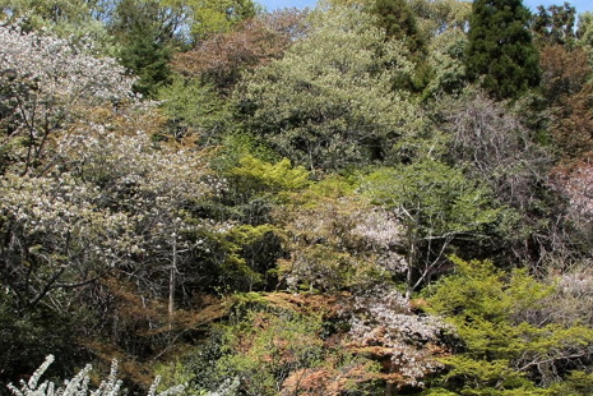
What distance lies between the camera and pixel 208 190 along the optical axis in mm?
18107

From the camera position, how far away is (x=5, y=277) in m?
17.6

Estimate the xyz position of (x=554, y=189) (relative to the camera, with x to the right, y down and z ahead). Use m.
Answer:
(6.14, -0.19, 20.46)

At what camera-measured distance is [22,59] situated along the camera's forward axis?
17009 millimetres

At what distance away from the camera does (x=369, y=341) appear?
54.5 feet

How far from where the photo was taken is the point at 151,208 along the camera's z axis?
17109 millimetres

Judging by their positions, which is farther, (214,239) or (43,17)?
(43,17)

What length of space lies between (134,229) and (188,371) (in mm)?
3866

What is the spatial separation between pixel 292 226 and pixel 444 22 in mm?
20717

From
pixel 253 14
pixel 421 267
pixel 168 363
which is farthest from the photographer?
pixel 253 14

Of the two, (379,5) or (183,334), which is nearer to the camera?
(183,334)

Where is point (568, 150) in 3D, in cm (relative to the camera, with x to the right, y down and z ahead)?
(695, -121, 2202)

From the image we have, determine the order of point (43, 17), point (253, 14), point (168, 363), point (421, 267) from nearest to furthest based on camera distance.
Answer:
point (168, 363) → point (421, 267) → point (43, 17) → point (253, 14)

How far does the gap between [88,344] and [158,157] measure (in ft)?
12.4

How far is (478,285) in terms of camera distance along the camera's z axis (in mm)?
16703

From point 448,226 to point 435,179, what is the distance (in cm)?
105

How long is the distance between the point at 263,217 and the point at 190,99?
4.10 m

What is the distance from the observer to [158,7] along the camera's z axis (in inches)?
1327

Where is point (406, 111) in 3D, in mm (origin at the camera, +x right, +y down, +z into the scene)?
(2851, -2205, 22579)

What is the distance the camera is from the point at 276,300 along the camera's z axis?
16.6 m

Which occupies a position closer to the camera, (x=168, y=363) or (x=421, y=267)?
(x=168, y=363)

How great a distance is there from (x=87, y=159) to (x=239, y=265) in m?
4.06

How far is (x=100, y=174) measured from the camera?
16.6m
